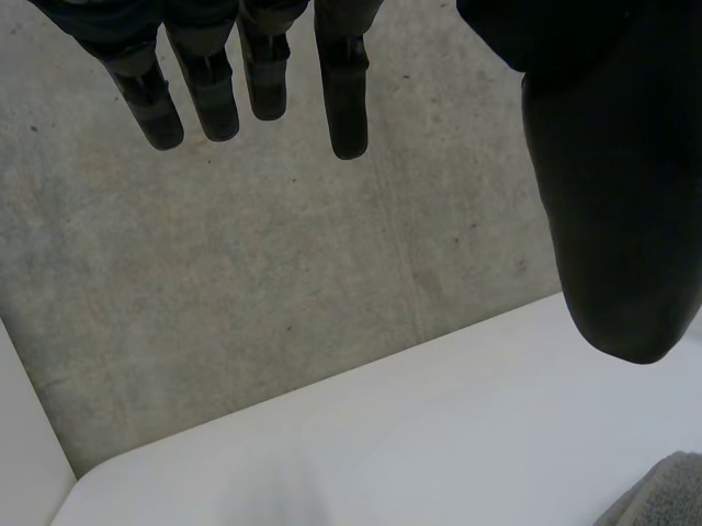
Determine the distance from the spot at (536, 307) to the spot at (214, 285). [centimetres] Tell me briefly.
A string stretched from the spot at (536, 307) to the spot at (214, 285) would measure 54.2 centimetres.

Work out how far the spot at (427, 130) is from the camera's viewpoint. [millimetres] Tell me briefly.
Measured from the camera, the spot at (427, 130) is 685 millimetres away.

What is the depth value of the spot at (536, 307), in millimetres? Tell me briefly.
The distance between the lens and the spot at (536, 307) is 752 millimetres.

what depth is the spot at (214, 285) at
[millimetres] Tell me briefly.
From where the picture was taken, the spot at (214, 285) is about 640 millimetres away.

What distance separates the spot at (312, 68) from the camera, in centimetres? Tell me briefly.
The estimated depth of the spot at (312, 68) from the camera is 62.5 centimetres.

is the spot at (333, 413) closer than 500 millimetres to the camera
No

